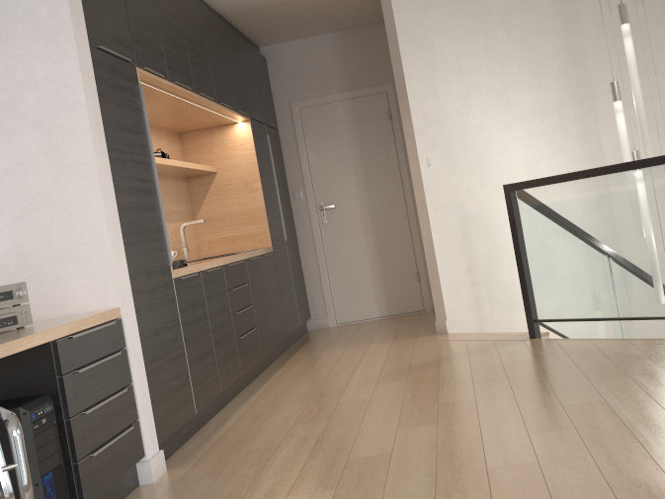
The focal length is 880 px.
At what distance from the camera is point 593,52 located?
7.80 meters

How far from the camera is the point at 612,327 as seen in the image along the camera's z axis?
613 cm

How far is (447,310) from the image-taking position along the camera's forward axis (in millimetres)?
6503

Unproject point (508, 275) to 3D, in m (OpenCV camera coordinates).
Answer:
(1.39, 0.20, 6.94)

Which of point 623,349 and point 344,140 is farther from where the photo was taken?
point 344,140

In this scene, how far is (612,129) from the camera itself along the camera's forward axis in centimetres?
781

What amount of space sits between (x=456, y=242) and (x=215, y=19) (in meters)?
2.43

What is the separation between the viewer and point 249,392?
546 cm

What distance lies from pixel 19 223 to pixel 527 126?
4.67 metres

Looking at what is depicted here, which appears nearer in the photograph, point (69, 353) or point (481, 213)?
point (69, 353)

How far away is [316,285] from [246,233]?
139cm

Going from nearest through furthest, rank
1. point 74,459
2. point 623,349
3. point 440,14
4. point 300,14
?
1. point 74,459
2. point 623,349
3. point 440,14
4. point 300,14

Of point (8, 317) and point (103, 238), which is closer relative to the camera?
point (8, 317)

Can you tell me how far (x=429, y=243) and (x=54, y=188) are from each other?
134 inches

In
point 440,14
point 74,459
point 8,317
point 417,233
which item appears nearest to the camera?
point 74,459

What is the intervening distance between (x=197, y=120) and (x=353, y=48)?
7.18ft

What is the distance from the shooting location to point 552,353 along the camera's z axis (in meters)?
5.02

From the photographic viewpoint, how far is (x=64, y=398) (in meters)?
3.08

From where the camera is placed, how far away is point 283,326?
6912 mm

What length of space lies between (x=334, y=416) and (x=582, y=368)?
1.29 metres

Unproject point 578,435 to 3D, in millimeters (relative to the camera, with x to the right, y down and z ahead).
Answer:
(924, 697, 3314)

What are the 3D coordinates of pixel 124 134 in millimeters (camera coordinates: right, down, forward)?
(-970, -536, 4079)

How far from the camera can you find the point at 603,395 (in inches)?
151
